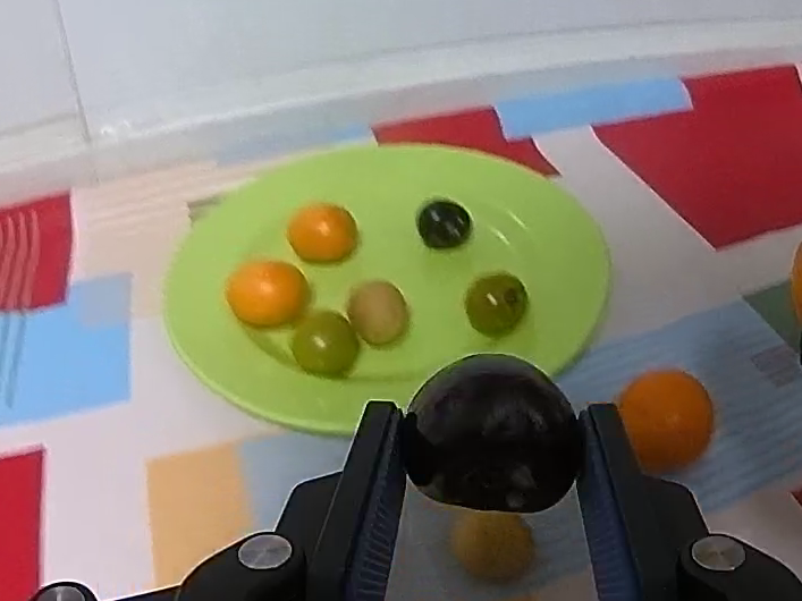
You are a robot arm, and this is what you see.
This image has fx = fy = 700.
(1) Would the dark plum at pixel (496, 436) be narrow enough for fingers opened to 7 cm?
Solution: yep
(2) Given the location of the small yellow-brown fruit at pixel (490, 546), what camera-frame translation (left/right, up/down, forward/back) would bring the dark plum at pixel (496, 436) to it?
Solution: 0.1 cm to the left, 6.9 cm down and 10.9 cm forward
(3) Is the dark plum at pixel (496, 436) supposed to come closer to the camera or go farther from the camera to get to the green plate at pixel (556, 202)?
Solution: farther
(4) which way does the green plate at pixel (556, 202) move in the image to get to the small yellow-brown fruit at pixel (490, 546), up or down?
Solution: down
